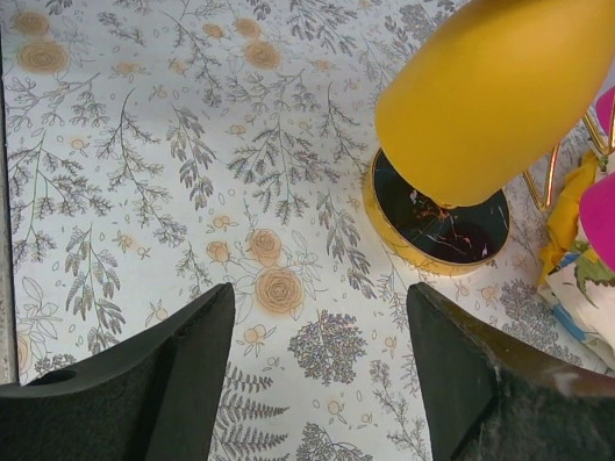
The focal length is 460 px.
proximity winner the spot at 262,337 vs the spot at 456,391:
The spot at 456,391
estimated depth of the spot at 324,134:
45.5 centimetres
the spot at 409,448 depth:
33.6 centimetres
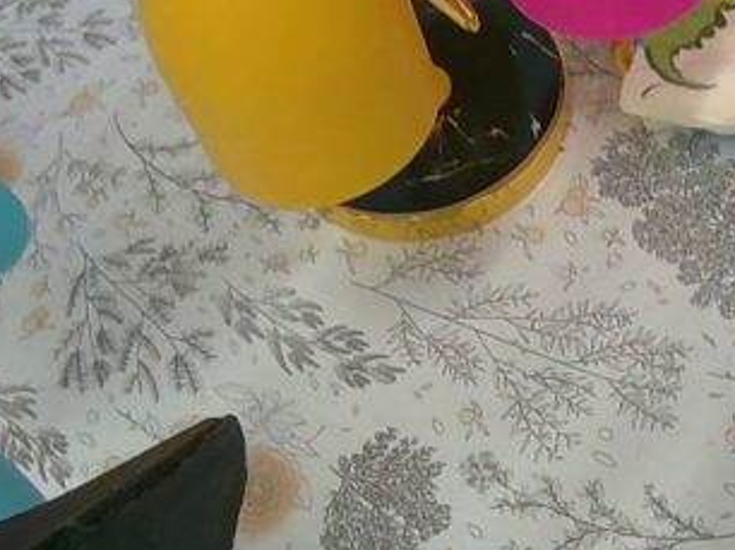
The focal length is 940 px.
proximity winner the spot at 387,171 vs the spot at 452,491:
The spot at 387,171
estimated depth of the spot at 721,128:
40.6 centimetres
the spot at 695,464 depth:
37.9 centimetres
